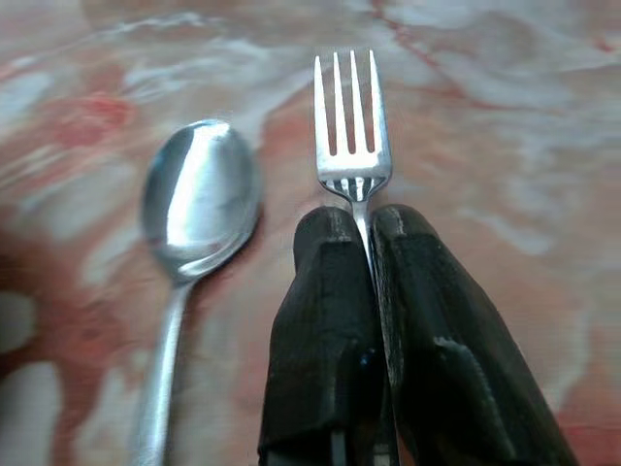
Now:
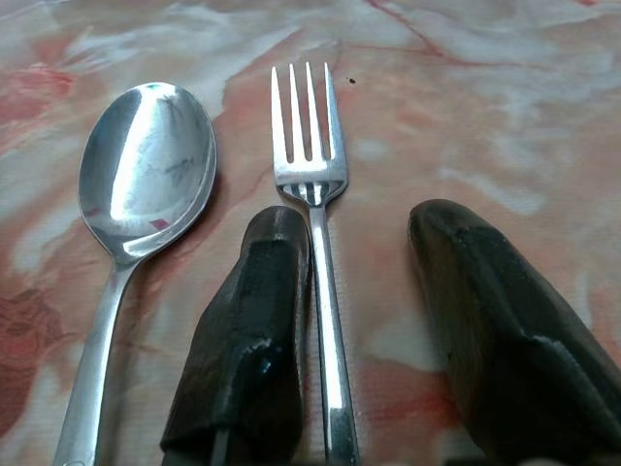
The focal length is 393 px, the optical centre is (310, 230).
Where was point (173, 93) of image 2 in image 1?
[223, 133]
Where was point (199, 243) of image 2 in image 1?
[242, 266]
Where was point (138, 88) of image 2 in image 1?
[192, 126]
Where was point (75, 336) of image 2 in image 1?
[138, 343]
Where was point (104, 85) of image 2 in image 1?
[156, 115]
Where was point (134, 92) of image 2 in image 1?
[189, 130]
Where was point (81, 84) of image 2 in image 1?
[136, 113]
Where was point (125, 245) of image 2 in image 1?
[181, 265]
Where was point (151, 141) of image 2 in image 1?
[203, 174]
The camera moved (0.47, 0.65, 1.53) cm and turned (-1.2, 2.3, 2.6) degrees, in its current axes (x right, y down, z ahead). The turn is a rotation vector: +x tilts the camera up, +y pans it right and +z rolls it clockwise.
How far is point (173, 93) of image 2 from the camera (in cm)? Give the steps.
In image 1: (223, 133)
Lens distortion: small
With the camera's turn undone = (223, 133) rotated by (1.2, -2.3, -2.6) degrees = (201, 128)
Shift in y = 128 - 93 = 35 px
Pixels from centre = 128 - 230 = -102 px
Depth = (focal length · move down - pixels from centre · move ahead) / shift = (393 · 0.65 - (-102) · 1.53) / 35 = (255.45 - (-156.06)) / 35 = 411.51 / 35 = 11.8 cm
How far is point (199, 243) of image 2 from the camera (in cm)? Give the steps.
In image 1: (242, 266)
Lens distortion: small
With the camera's turn undone = (242, 266) rotated by (1.2, -2.3, -2.6) degrees = (227, 261)
Shift in x = 227 - 199 = 28 px
Pixels from centre = 227 - 310 = -83 px
Depth = (focal length · move right - pixels from centre · move ahead) / shift = (393 · 0.47 - (-83) · 1.53) / 28 = (184.71 - (-126.99)) / 28 = 311.7 / 28 = 11.1 cm
